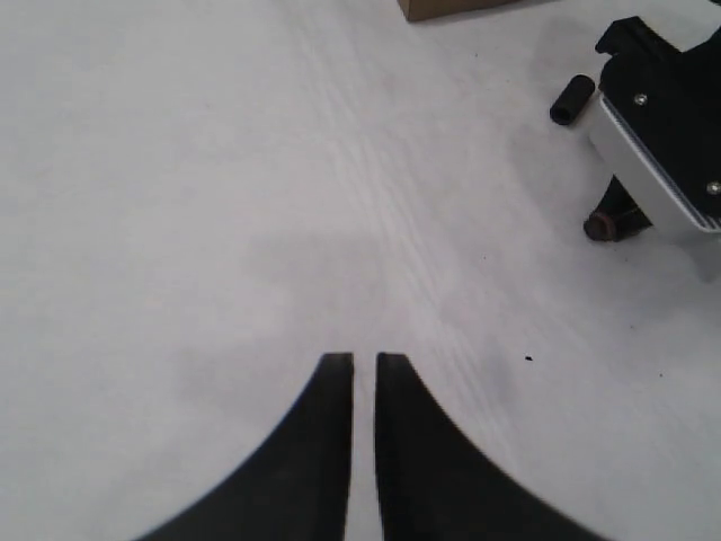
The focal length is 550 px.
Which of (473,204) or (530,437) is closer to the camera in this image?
(530,437)

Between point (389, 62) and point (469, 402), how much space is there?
254mm

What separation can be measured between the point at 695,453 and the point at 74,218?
38.6cm

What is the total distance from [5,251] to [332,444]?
1.099 feet

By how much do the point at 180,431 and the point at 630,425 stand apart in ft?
0.800

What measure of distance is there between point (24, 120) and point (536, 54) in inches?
14.69

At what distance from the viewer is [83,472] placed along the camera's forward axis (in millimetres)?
288

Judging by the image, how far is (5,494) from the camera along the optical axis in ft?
0.923

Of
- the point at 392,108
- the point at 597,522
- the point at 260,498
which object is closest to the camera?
the point at 260,498

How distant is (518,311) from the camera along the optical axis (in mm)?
335

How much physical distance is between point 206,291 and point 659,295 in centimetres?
27.6

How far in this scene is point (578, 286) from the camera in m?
0.344

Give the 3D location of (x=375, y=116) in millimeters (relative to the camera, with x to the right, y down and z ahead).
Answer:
(10, -93, 398)

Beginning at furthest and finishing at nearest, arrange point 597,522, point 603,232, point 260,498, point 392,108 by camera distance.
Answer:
point 392,108 → point 603,232 → point 597,522 → point 260,498

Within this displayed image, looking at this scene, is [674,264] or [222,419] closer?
[222,419]

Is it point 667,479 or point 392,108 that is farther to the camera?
point 392,108

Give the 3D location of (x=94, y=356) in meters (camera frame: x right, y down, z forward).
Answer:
(-0.150, 0.062, 0.314)

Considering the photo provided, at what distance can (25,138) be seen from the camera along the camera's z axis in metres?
0.378

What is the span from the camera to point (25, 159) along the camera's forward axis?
370mm

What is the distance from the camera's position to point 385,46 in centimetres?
42.8

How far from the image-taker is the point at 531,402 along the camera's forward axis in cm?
31.2

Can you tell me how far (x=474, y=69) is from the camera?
42.1cm

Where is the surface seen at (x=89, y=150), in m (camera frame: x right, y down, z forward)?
(-0.182, -0.064, 0.375)
